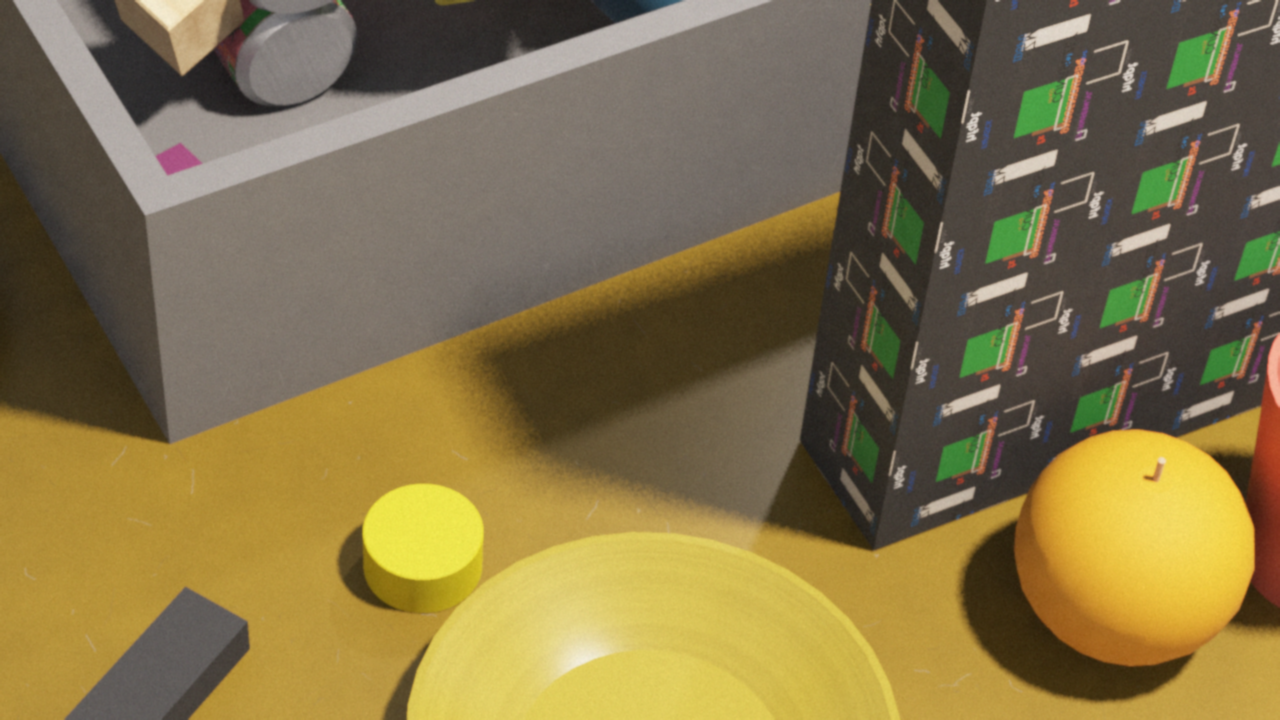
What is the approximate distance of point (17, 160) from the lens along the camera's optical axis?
3.514 ft

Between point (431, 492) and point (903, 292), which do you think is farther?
point (431, 492)

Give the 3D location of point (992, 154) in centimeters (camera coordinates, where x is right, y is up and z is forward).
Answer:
(10.9, 6.3, 84.8)

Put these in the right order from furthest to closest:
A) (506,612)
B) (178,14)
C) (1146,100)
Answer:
(178,14), (506,612), (1146,100)

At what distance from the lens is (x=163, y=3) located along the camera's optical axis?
1.040 m

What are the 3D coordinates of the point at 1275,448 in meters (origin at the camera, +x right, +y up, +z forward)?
(0.215, -0.030, 0.932)

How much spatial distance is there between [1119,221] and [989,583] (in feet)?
0.493

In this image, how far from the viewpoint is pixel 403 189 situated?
0.971 m

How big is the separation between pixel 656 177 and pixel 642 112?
0.039 metres

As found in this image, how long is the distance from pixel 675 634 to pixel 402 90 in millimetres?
292

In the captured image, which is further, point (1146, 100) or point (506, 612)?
point (506, 612)

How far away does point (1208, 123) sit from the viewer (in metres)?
0.891

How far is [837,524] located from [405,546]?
0.522 feet

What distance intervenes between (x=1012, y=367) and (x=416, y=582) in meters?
0.218

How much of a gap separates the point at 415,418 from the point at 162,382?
9.6cm

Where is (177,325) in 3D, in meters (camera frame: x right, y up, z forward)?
(-0.161, 0.012, 0.960)

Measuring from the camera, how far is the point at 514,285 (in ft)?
3.421

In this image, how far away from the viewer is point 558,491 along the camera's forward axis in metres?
1.000

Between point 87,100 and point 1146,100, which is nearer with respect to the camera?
point 1146,100

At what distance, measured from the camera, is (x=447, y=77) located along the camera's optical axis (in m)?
1.135

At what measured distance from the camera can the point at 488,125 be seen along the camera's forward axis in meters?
0.970

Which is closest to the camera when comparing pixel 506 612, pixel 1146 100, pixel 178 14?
pixel 1146 100

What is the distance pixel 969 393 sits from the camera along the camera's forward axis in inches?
37.12
